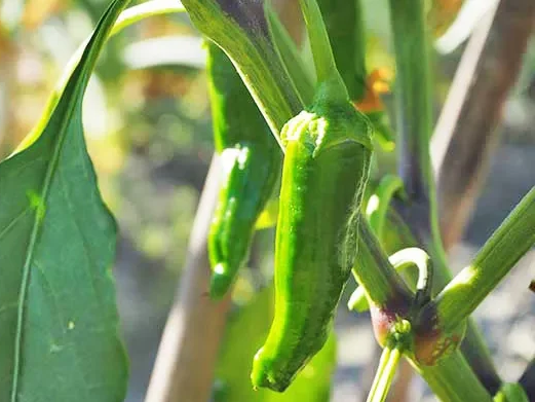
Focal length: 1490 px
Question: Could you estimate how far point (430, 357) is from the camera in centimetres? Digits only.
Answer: 38.3

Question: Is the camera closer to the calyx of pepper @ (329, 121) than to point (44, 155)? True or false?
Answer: true

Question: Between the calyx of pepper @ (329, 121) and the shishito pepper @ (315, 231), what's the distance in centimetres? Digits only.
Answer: 2.6

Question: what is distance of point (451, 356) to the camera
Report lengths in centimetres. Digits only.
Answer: 39.1

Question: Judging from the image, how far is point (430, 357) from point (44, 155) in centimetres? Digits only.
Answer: 14.2

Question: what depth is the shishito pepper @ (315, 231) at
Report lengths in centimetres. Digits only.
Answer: 34.4

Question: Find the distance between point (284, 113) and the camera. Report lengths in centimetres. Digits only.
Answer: 35.5

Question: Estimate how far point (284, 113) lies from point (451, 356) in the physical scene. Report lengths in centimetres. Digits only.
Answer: 8.4

